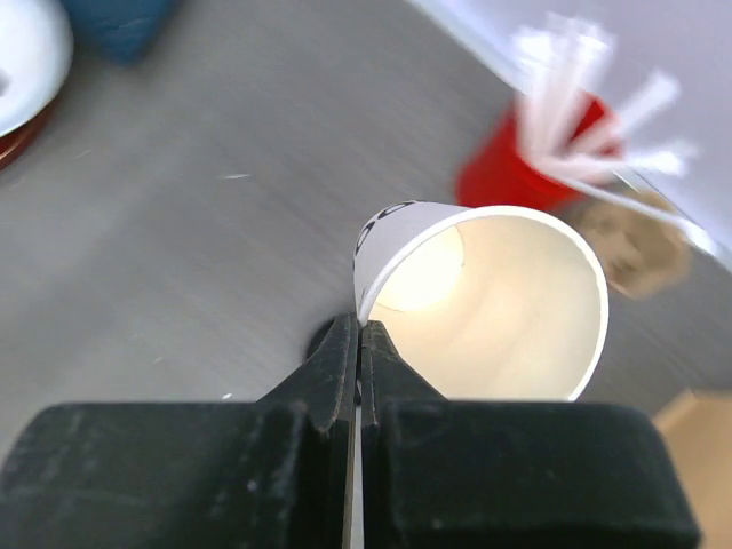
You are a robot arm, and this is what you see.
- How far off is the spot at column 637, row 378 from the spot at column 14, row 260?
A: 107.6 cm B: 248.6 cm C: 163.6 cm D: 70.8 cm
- D
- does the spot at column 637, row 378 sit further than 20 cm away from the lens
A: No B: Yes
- B
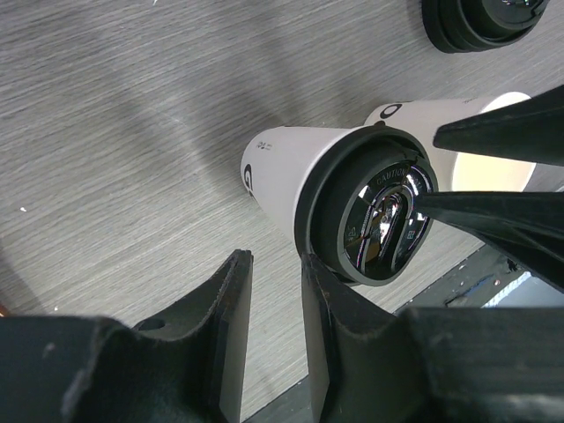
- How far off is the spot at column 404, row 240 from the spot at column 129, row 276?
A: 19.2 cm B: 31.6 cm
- A
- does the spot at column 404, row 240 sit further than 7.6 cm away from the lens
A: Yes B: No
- A
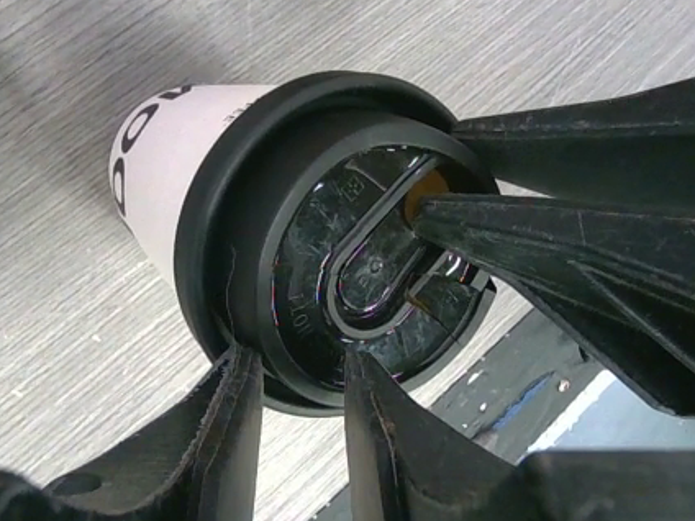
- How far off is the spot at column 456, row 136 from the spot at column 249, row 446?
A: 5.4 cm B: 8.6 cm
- B
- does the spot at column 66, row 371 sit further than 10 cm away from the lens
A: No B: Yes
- B
